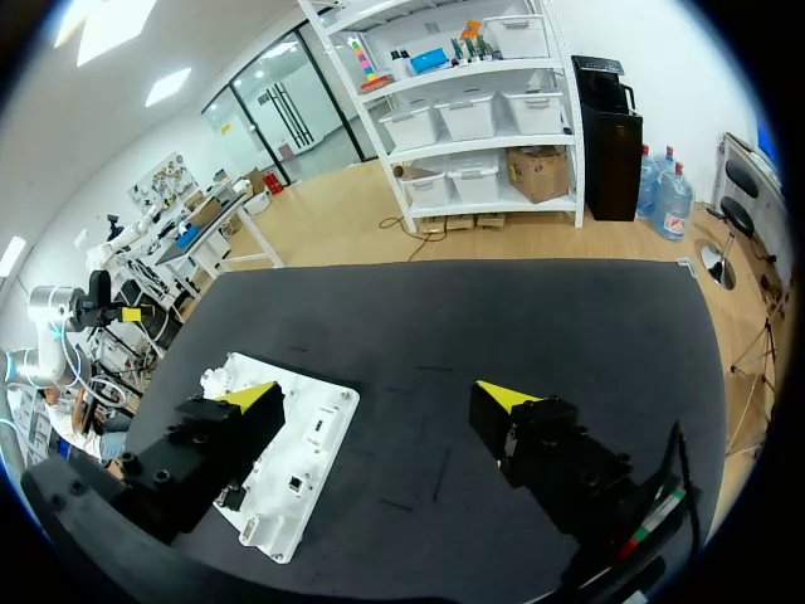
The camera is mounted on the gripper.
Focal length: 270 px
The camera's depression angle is 46 deg.
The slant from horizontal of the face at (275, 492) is 1 deg.
